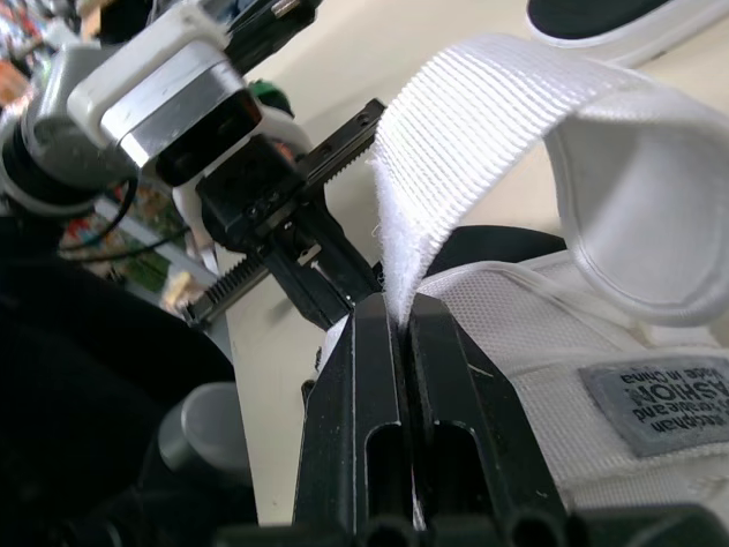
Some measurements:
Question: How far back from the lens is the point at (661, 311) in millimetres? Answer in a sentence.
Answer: Seen from the camera, the point at (661, 311) lies at a depth of 94 mm.

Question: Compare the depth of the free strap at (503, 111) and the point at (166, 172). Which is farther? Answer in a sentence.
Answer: Comparing the free strap at (503, 111) with the point at (166, 172), the object at greater depth is the point at (166, 172).

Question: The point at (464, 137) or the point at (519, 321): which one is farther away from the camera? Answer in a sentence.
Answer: Of the point at (464, 137) and the point at (519, 321), the camera is farther from the point at (519, 321).

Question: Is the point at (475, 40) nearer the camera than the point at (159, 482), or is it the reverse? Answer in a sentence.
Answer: The nearer to the camera, of the point at (475, 40) and the point at (159, 482), is the point at (475, 40).

